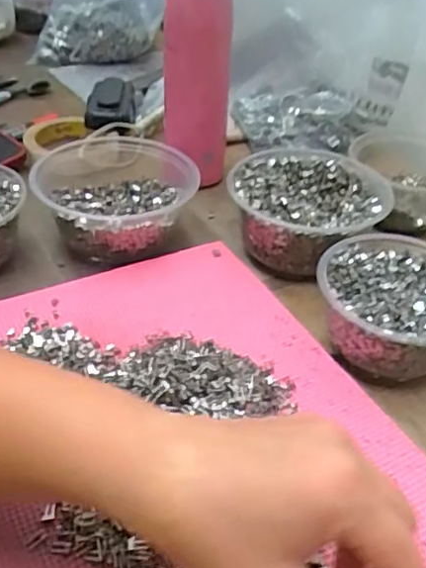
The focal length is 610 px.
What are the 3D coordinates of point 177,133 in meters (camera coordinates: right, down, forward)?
(-0.037, -0.157, 0.634)

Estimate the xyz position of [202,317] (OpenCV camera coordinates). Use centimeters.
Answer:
(-0.8, 2.4, 44.2)

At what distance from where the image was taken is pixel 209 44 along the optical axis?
1.780ft

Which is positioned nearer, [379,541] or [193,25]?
[379,541]

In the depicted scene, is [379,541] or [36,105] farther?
[36,105]

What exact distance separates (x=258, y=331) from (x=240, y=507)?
0.231 metres

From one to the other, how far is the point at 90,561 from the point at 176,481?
119 millimetres

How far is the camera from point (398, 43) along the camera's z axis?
0.631 m

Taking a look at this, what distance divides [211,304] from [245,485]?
0.243m

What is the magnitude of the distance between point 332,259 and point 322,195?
0.407 feet

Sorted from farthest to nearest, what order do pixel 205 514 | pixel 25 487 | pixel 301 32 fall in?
pixel 301 32 → pixel 25 487 → pixel 205 514

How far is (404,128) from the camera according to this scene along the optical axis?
668mm

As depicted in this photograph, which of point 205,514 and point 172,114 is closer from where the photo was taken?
point 205,514

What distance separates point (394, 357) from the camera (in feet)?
1.311

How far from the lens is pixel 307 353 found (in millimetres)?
428

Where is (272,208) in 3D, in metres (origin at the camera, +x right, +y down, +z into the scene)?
(0.048, -0.061, 0.495)

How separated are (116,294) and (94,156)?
20.3 centimetres

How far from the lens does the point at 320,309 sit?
0.474 meters

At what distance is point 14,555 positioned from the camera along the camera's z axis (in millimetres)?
307

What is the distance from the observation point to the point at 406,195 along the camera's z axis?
58.5 centimetres

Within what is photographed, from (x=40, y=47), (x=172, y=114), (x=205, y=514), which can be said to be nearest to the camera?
(x=205, y=514)

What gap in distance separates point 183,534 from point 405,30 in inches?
22.65

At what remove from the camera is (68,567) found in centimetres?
30.4
